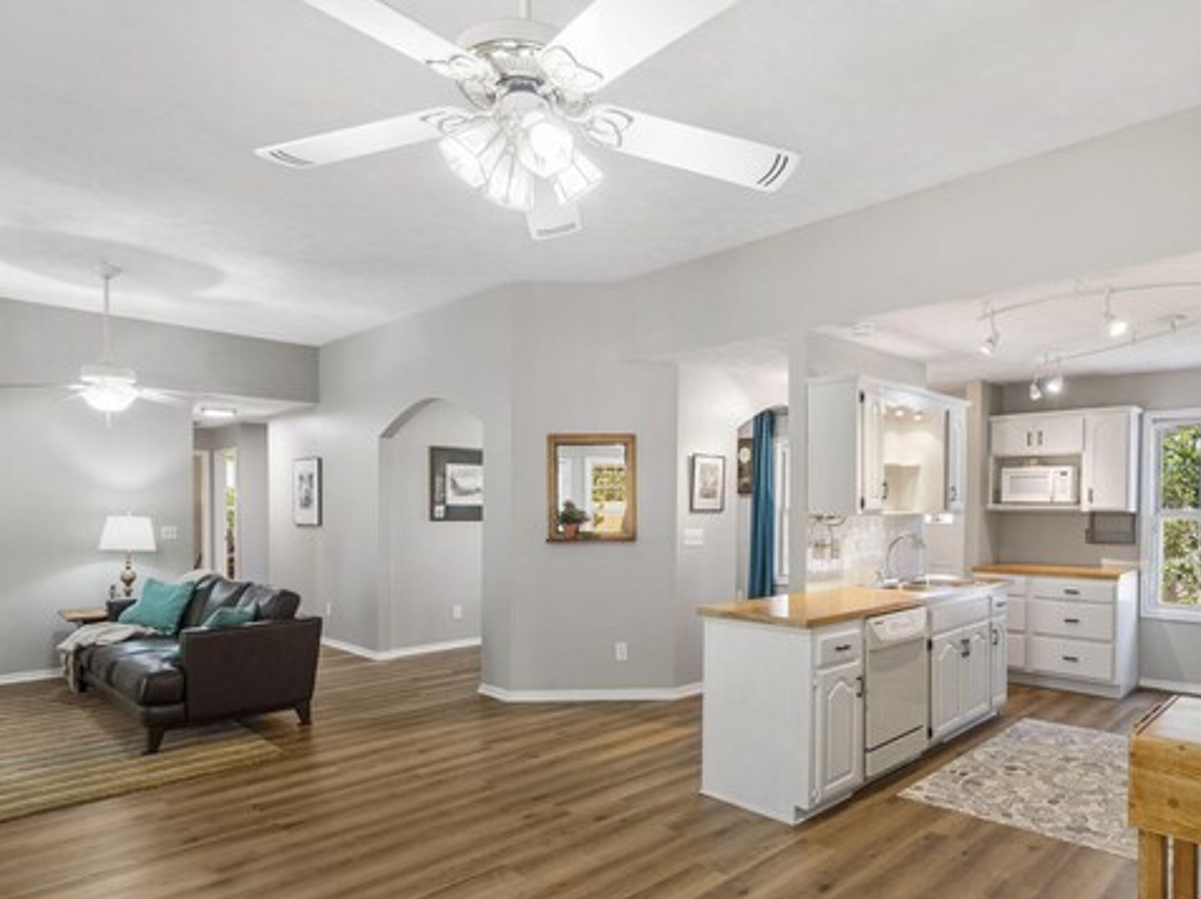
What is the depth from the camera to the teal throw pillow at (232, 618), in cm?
449.6
